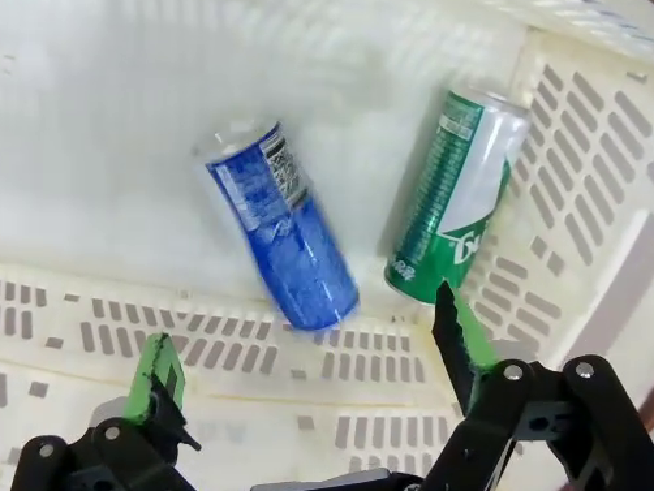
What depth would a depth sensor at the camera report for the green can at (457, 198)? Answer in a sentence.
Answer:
Its depth is about 25.6cm.
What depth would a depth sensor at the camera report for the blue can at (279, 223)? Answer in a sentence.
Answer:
Its depth is about 25.3cm.
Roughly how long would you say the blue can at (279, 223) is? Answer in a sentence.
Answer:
It's 13.7cm long.
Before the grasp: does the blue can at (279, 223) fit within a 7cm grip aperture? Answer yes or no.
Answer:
yes
